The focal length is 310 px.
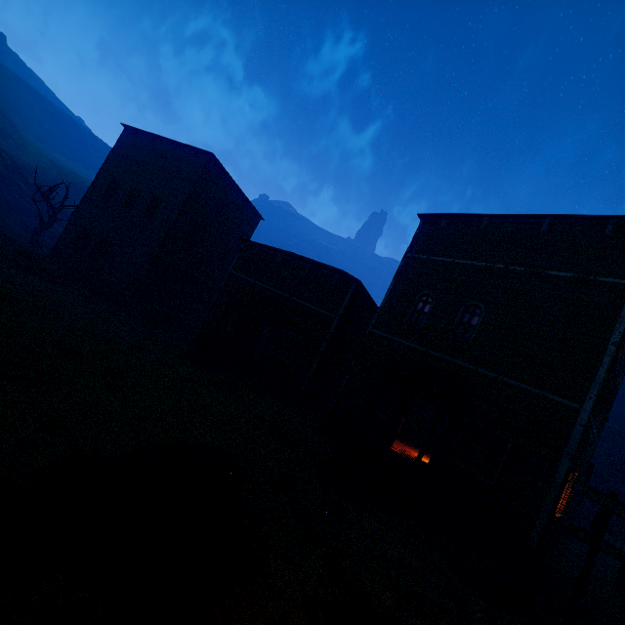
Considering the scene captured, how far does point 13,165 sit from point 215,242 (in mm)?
34982

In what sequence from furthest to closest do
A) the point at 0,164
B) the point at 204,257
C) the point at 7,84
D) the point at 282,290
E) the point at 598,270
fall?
1. the point at 7,84
2. the point at 0,164
3. the point at 204,257
4. the point at 282,290
5. the point at 598,270

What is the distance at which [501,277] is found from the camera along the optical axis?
38.3ft

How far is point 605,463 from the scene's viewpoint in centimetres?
2453

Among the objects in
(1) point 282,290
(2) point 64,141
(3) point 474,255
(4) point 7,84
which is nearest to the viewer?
(3) point 474,255

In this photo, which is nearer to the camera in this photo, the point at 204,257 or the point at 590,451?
the point at 590,451

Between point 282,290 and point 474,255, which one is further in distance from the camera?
point 282,290

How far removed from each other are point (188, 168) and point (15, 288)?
12.0 metres

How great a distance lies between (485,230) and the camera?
12789 millimetres

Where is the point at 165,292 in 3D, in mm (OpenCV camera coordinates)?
(-9994, -1361, 21250)

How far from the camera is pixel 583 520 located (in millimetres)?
17656

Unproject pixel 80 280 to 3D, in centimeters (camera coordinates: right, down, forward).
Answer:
(-1512, -207, 2038)

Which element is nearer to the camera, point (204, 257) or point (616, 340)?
point (616, 340)

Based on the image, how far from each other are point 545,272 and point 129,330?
1691 cm

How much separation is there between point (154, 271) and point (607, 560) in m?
29.6

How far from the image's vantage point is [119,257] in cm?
1989

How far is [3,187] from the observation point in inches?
1304

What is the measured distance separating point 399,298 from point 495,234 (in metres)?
4.49

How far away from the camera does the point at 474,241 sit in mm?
12945

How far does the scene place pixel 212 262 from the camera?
24.2m

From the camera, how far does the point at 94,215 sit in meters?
21.2

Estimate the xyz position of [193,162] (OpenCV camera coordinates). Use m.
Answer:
(-7.63, -9.64, 20.09)

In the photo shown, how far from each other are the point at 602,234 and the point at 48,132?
4101 inches
